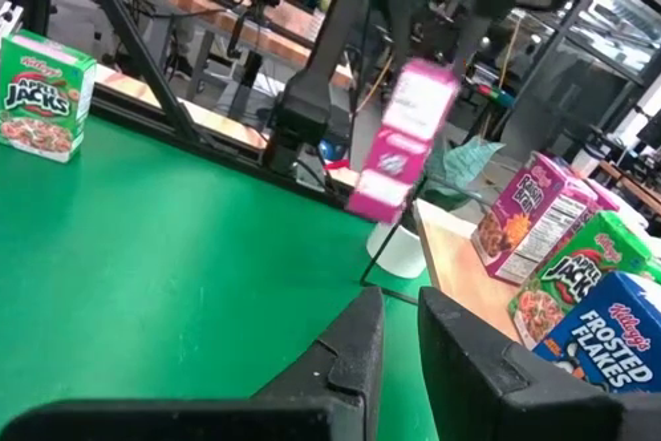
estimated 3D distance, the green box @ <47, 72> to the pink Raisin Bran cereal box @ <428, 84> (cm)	42
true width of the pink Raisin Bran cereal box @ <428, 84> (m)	0.04
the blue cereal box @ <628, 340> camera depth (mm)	217
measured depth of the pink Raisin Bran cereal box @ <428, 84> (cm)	30
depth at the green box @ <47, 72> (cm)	46
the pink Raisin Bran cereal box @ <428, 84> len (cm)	13
